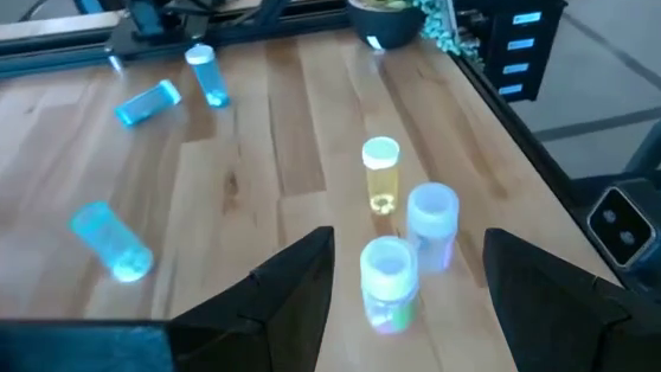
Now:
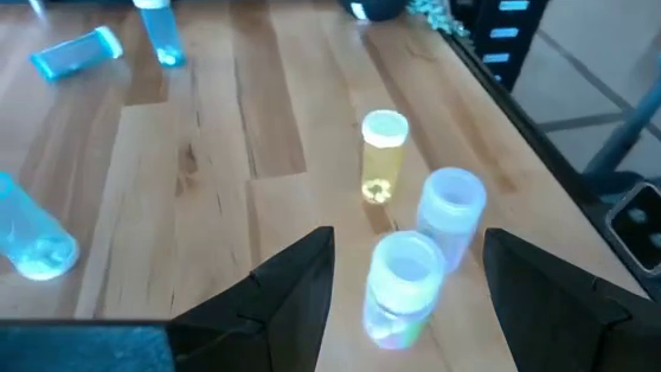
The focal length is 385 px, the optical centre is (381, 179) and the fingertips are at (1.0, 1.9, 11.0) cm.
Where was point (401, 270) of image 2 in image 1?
[383, 267]
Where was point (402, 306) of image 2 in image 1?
[386, 295]
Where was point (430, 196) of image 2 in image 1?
[413, 208]
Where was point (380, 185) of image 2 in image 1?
[386, 198]
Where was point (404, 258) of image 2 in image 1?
[386, 258]
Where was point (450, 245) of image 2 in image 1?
[436, 247]
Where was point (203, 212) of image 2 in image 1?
[243, 226]
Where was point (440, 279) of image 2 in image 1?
[414, 272]
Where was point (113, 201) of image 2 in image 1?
[176, 220]
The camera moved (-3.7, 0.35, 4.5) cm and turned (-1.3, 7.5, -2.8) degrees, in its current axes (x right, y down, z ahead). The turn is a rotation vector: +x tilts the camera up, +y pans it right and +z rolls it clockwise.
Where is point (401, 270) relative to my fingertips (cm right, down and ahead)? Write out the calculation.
Match in image 1: (383, 267)
Lens distortion: small
Without the rotation = (383, 267) rotated by (1.3, -7.5, 2.8) degrees = (328, 257)
Parallax in x = 328 - 401 = -73 px
Pixels from centre = 328 - 381 = -53 px
Depth = (focal length * move right - pixels from centre * move ahead) / parallax = (385 * (-3.7) - (-53) * 4.5) / (-73) = (-1424.5 - (-238.5)) / (-73) = -1186 / (-73) = 16.2 cm
Right of the camera = (x - centre x) * depth / focal length = (401 - 381) * 16.2 / 385 = 0.8 cm
Down from the camera = (y - centre y) * depth / focal length = (270 - 179) * 16.2 / 385 = 3.8 cm
Offset = (right, down, depth) - fingertips = (0.8, 3.8, 16.2) - (1.0, 1.9, 11.0) = (-0.2, 1.9, 5.2) cm
Would the fingertips close on that exact spot? no
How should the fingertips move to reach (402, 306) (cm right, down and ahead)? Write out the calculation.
Match in image 1: (386, 295)
Lens distortion: small
Without the rotation = (386, 295) rotated by (1.3, -7.5, 2.8) degrees = (330, 285)
Parallax in x = 330 - 402 = -72 px
Pixels from centre = 330 - 381 = -51 px
Depth = (focal length * move right - pixels from centre * move ahead) / parallax = (385 * (-3.7) - (-51) * 4.5) / (-72) = (-1424.5 - (-229.5)) / (-72) = -1195 / (-72) = 16.6 cm
Right of the camera = (x - centre x) * depth / focal length = (402 - 381) * 16.6 / 385 = 0.9 cm
Down from the camera = (y - centre y) * depth / focal length = (306 - 179) * 16.6 / 385 = 5.5 cm
Offset = (right, down, depth) - fingertips = (0.9, 5.5, 16.6) - (1.0, 1.9, 11.0) = (-0.1, 3.6, 5.6) cm
Would the fingertips close on that exact spot? no
